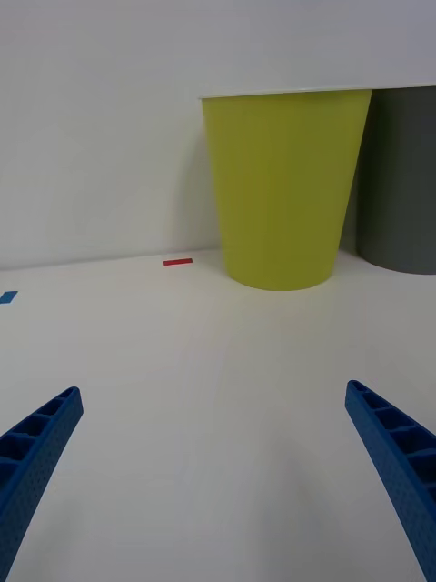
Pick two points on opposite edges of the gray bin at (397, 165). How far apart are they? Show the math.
Actual size ≈ 22.8 cm
Edge pixels: (396, 89), (396, 270)
Size in the image = 270 − 89 = 181 px
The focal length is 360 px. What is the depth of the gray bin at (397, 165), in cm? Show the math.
Distance = focal length × actual size / size in the image = 360 × 22.8 / 181 = 45.3 cm
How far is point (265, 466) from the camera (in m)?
0.240
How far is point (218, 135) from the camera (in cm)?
39.9
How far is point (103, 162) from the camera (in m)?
0.527
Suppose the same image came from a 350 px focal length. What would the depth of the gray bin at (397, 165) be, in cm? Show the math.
Distance = focal length × actual size / size in the image = 350 × 22.8 / 181 = 44.1 cm
